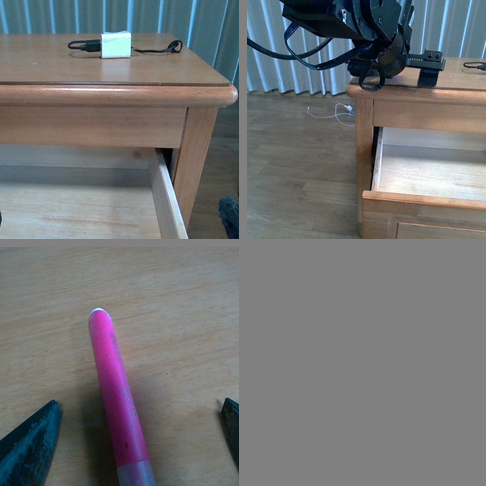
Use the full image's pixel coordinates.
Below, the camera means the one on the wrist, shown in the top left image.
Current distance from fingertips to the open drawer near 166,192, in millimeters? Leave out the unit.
274
